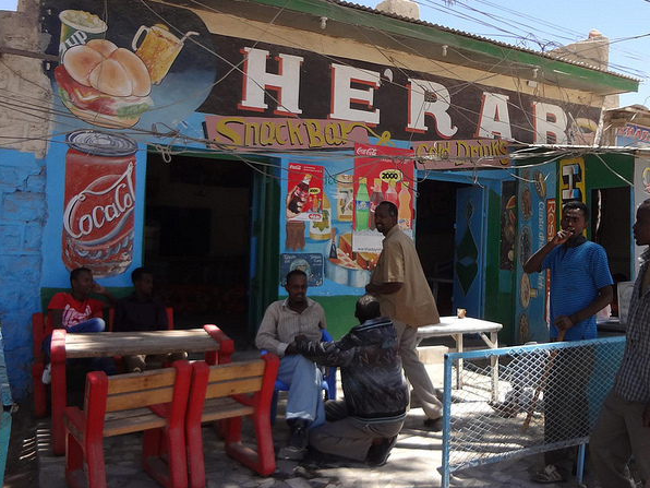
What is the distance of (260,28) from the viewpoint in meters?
7.09

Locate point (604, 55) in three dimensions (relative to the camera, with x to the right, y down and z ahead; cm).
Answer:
(537, -362, 1151)

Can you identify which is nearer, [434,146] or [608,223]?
[434,146]

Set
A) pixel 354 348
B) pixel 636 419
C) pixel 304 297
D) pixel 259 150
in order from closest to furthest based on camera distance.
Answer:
1. pixel 636 419
2. pixel 354 348
3. pixel 304 297
4. pixel 259 150

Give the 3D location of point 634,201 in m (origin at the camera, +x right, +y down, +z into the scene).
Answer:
(4.13, -0.57, 7.98)

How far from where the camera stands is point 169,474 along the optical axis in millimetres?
3904

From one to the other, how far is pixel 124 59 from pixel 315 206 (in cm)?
268

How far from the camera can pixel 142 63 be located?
646 centimetres

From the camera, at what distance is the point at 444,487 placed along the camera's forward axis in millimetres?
3484

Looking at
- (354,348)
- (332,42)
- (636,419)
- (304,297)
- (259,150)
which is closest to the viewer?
(636,419)

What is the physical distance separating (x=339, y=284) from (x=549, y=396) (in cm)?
396

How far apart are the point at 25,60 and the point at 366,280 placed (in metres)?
4.53

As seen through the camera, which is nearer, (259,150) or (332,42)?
(259,150)

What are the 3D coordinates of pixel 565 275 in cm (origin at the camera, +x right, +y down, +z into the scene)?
(172, 23, 427)

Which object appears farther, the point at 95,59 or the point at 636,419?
the point at 95,59

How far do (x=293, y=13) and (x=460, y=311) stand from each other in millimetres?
3853

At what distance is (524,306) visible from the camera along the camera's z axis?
878cm

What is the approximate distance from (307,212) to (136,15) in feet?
9.31

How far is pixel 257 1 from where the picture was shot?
660 cm

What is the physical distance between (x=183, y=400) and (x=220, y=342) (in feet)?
3.33

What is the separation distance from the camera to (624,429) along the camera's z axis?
325 cm

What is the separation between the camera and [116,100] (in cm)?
632

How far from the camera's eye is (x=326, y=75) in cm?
756
